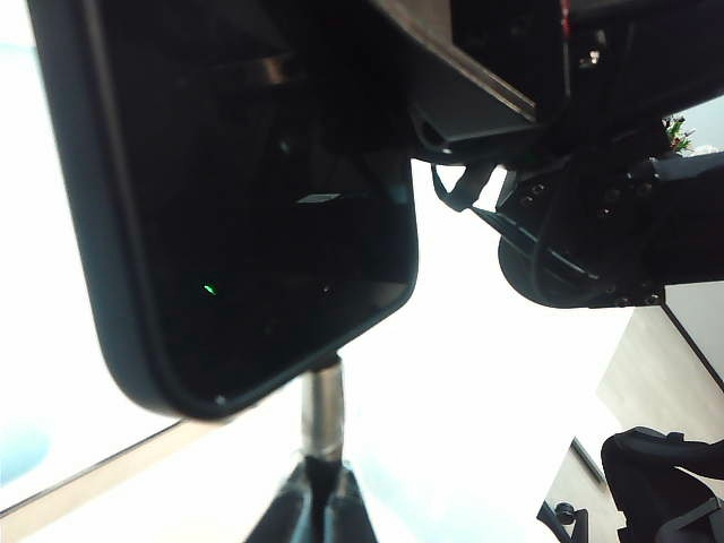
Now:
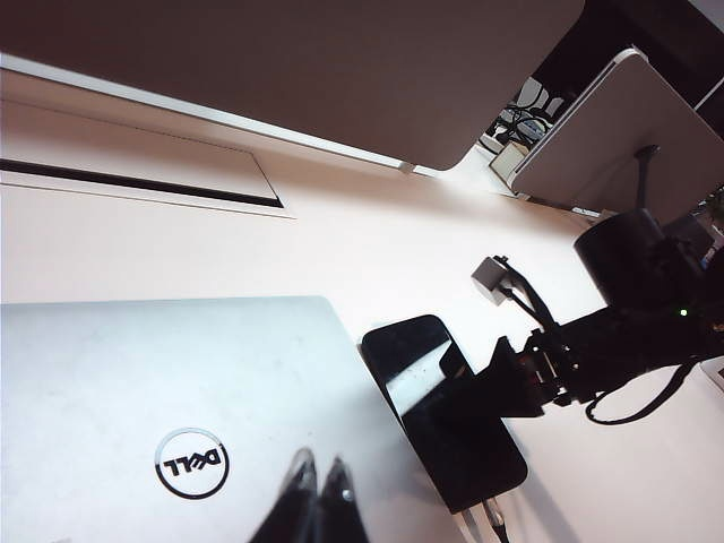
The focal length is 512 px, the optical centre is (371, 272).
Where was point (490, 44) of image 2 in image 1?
out of view
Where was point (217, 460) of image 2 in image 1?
out of view
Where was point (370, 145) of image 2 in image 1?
out of view
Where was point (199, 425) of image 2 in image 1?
out of view
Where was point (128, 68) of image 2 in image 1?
out of view
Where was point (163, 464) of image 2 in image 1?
out of view
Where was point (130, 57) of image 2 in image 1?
out of view
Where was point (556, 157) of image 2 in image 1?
out of view
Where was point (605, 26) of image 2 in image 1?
out of view
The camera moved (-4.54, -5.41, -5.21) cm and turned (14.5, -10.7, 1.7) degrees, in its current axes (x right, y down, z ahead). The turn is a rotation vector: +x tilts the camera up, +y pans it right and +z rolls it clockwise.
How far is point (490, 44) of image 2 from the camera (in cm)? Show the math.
In image 1: out of view, so can't triangulate
Estimated depth ≈ 66.3 cm
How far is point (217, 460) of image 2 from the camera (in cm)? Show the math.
In image 1: out of view, so can't triangulate
Estimated depth ≈ 28.5 cm
